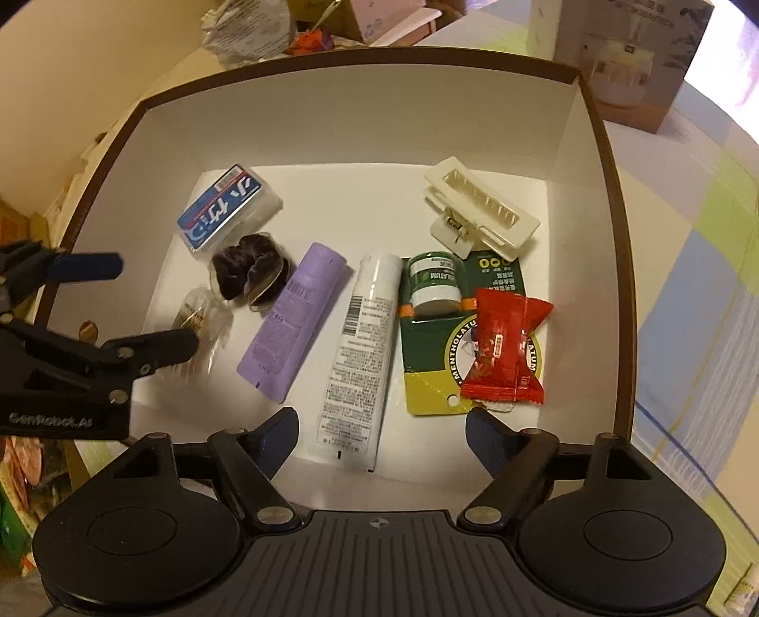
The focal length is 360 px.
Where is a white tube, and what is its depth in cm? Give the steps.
Position in the image: (349, 427)
Edges: (343, 465), (376, 252)
Size in the image = sqrt((376 - 343)**2 + (465 - 252)**2) = 216 px
Real size ~ 14.1 cm
Depth = focal length * real size / size in the image = 360 * 14.1 / 216 = 23.5 cm
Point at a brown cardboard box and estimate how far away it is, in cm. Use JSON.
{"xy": [365, 26], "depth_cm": 74.5}
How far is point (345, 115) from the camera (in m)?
0.226
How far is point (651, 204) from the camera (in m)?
0.226
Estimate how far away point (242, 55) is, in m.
0.691
